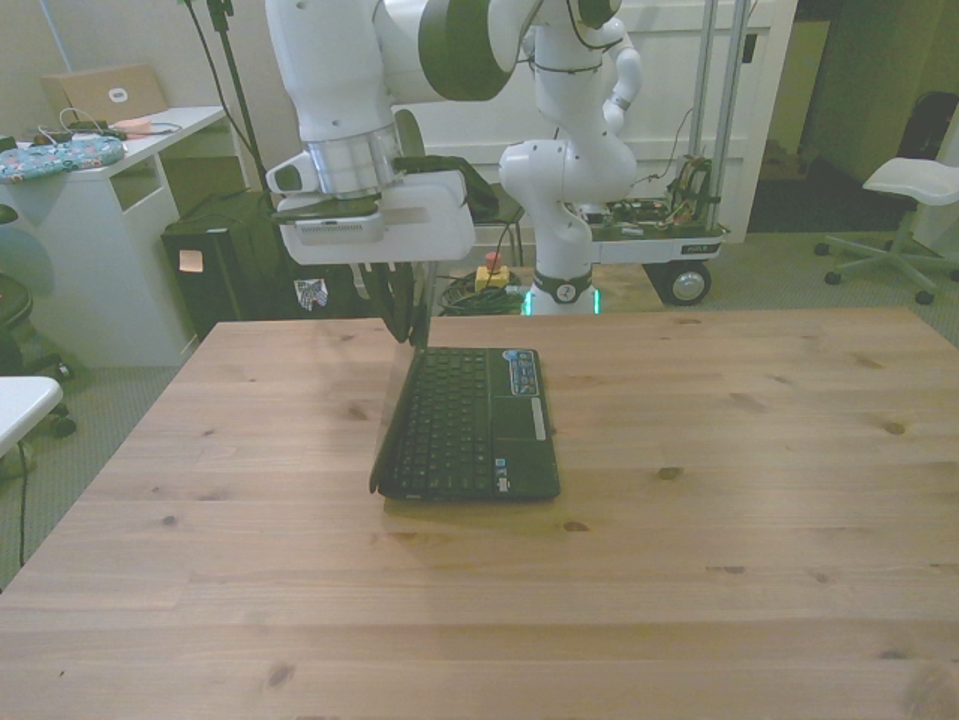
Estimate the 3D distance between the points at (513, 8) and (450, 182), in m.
0.157
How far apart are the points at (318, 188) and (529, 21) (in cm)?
25.8
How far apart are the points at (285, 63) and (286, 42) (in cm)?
1.7
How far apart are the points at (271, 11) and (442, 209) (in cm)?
20.1
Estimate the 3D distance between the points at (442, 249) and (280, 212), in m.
0.169
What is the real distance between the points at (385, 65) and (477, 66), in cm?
8.9
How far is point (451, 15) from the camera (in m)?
0.469
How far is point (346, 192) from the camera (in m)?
0.534
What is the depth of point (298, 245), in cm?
59.7
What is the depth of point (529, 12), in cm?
55.9
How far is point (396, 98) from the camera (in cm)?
55.2
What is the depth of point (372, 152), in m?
0.506
